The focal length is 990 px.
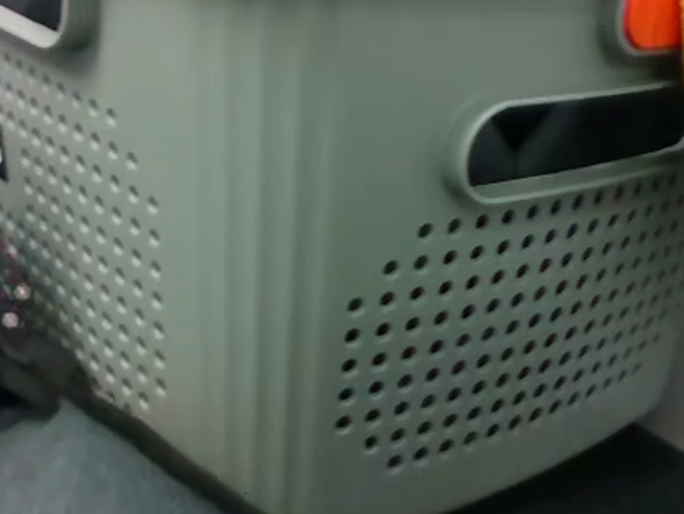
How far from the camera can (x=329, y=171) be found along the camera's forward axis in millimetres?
248

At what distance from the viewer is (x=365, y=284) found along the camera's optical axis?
0.887 feet

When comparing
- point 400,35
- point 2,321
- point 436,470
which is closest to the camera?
point 400,35

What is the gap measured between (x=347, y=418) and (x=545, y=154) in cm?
9.7

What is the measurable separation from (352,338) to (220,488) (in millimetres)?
69

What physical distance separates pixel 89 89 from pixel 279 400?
0.10 m

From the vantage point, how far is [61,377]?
36.4cm

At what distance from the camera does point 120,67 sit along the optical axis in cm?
27.2

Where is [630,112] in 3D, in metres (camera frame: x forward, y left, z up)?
(0.299, -0.087, 0.044)

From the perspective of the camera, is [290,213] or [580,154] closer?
[290,213]

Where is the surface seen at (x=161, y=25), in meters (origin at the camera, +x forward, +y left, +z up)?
(0.251, 0.045, 0.058)

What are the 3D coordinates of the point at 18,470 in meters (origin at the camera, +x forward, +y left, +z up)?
(0.356, 0.115, -0.076)

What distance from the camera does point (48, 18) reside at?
13.16 inches

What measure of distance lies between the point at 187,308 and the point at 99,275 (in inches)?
2.01

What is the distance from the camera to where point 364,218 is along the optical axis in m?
0.26

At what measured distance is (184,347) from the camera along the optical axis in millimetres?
292

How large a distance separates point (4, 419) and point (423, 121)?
0.728 ft

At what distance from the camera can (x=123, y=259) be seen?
0.999 feet

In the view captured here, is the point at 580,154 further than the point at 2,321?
No

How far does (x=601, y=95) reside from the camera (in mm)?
277

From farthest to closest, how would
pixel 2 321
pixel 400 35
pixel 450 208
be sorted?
pixel 2 321, pixel 450 208, pixel 400 35

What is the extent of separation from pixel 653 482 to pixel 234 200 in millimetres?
224

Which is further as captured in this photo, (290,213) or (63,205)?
(63,205)
